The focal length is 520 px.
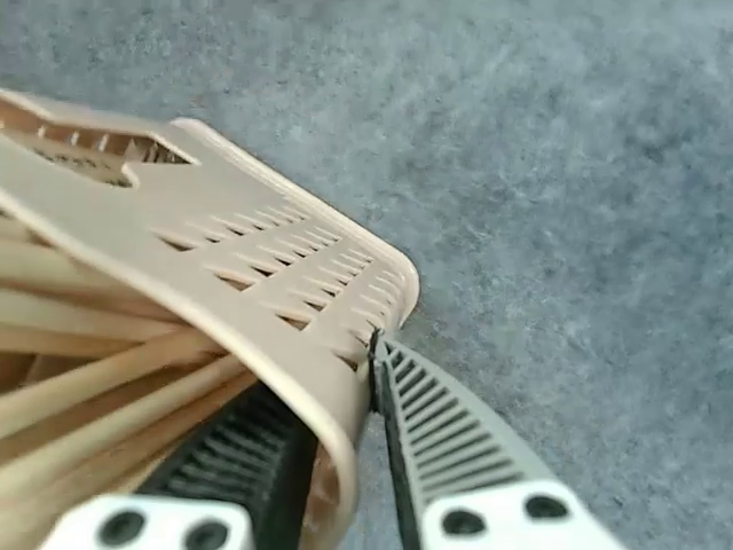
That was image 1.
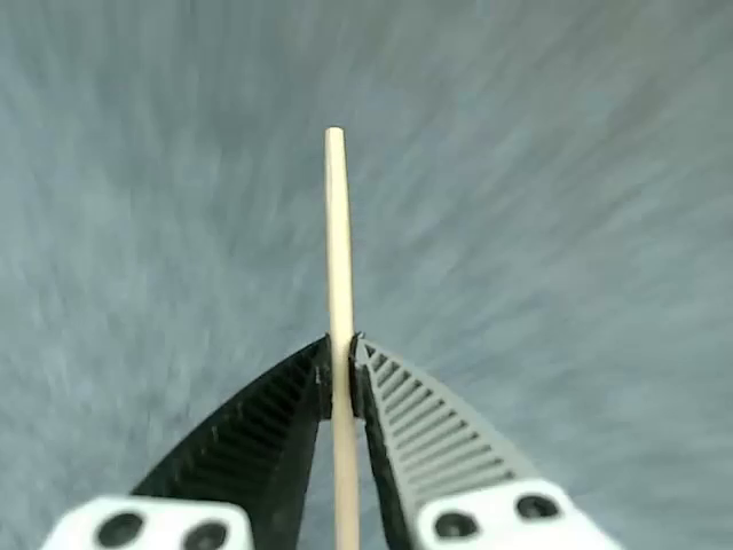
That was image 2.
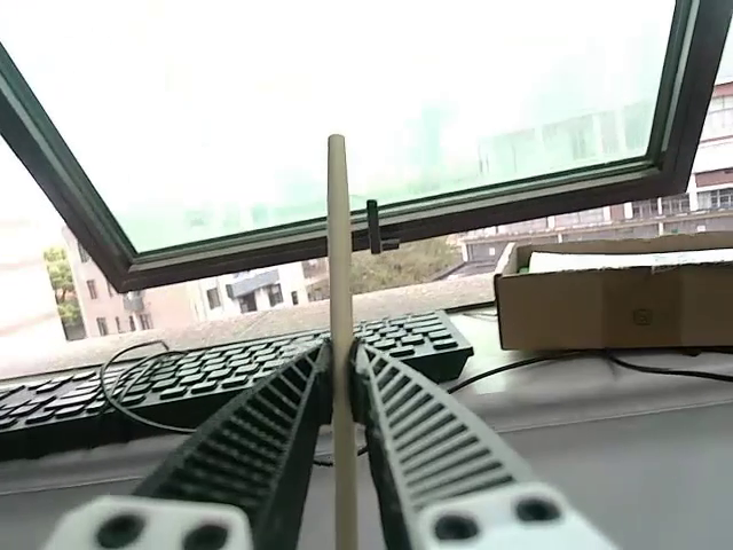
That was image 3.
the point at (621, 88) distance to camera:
478 mm
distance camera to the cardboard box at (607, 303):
317 mm
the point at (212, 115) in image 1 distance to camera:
224 mm
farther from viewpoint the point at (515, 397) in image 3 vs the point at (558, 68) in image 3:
The point at (558, 68) in image 3
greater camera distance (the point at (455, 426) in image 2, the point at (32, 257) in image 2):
The point at (32, 257) in image 2
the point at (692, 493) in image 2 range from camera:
167 mm
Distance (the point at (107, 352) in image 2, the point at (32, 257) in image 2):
48 mm
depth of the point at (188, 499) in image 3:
81 mm
